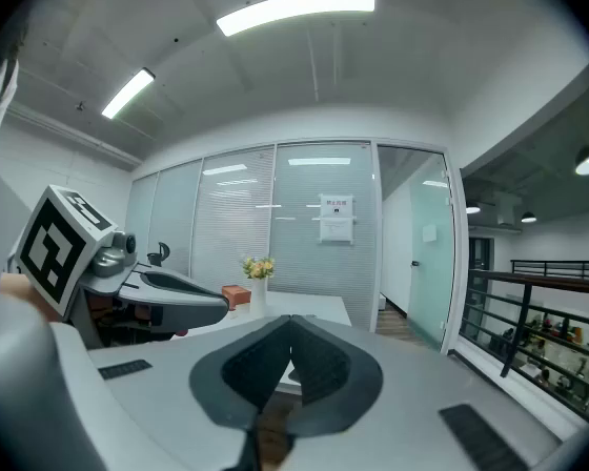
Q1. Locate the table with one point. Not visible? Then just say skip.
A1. <315, 305>

